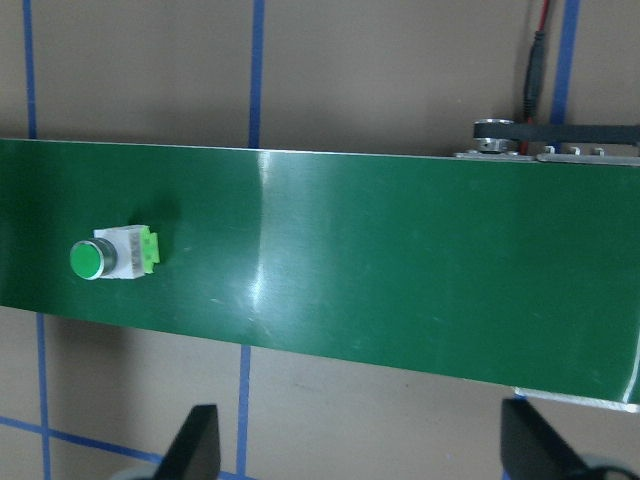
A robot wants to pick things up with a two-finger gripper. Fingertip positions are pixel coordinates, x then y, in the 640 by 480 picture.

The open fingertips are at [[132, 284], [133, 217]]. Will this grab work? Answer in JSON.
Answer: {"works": true}

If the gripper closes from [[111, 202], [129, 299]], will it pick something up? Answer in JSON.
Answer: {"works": true}

